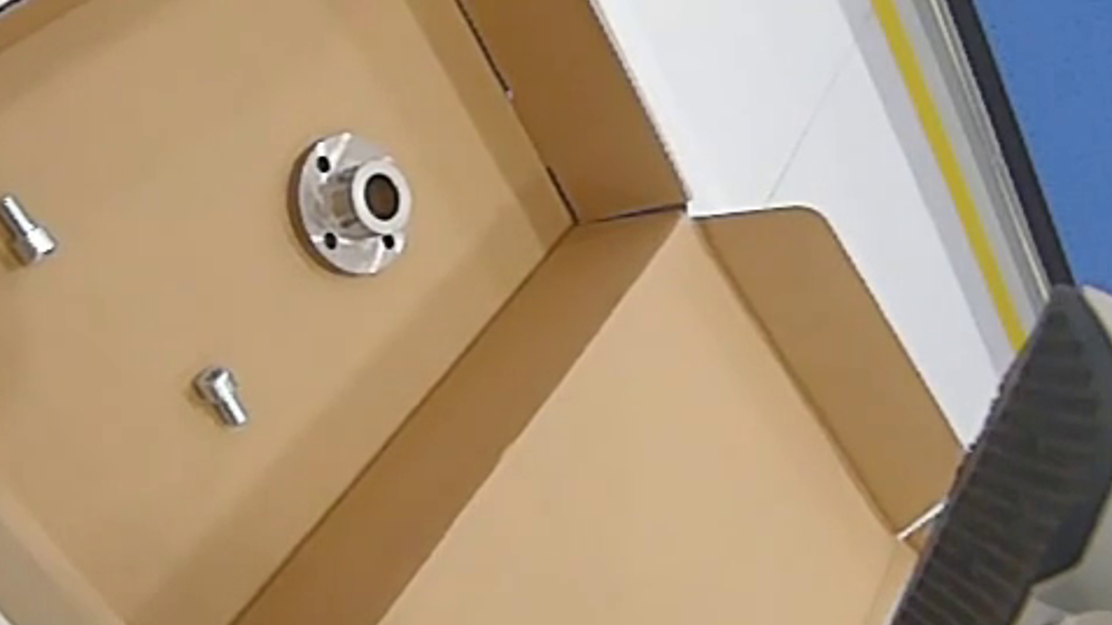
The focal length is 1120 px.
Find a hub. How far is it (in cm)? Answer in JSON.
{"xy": [350, 192], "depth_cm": 42.0}
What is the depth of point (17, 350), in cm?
34.5
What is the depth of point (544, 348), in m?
0.444
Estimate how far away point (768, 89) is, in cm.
169.1
